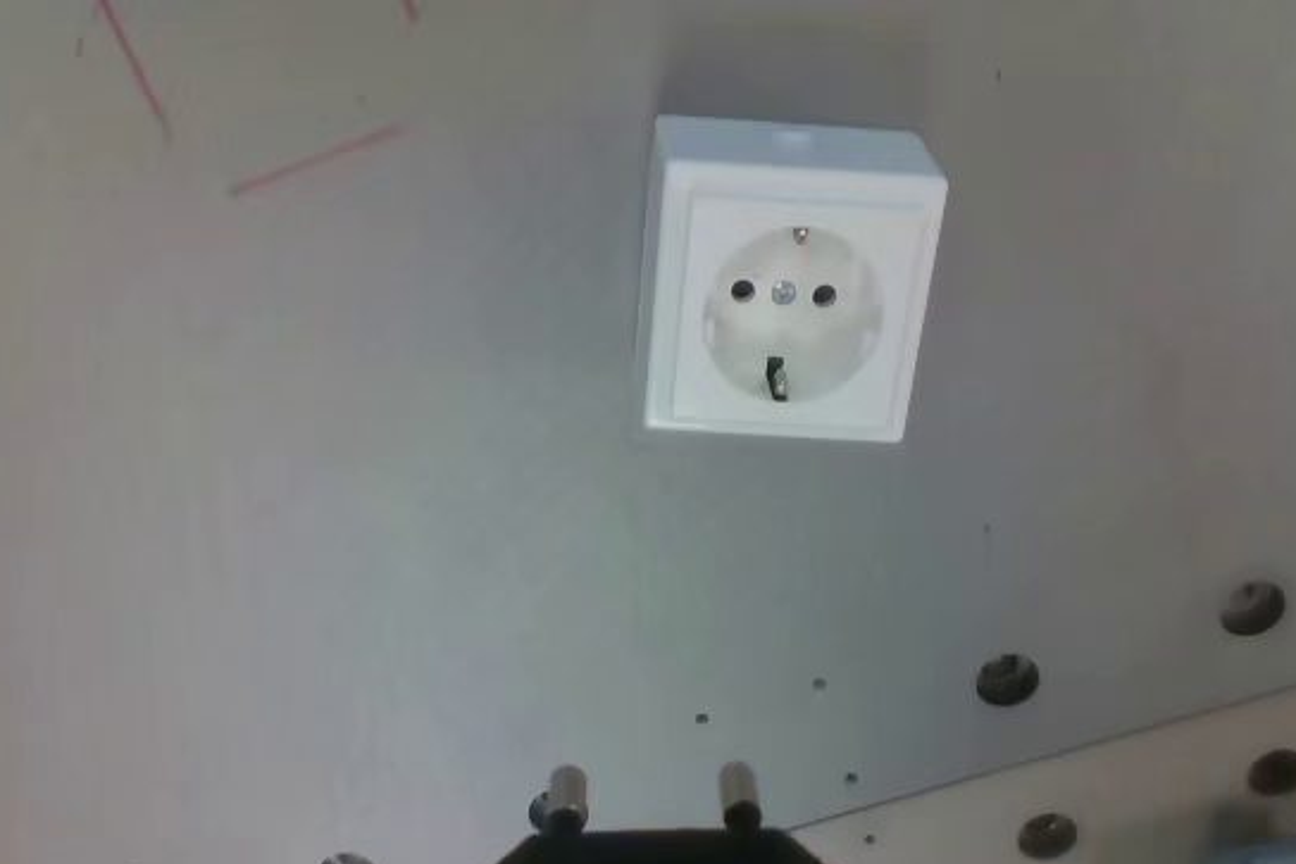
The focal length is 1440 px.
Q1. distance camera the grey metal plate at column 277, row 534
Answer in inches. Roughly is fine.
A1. Approximately 16 inches

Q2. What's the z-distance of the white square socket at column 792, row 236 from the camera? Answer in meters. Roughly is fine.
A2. Approximately 0.32 meters

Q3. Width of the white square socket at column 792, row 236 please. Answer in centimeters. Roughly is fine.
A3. Approximately 6 centimeters

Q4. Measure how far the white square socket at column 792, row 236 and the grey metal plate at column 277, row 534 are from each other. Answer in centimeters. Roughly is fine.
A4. Approximately 17 centimeters

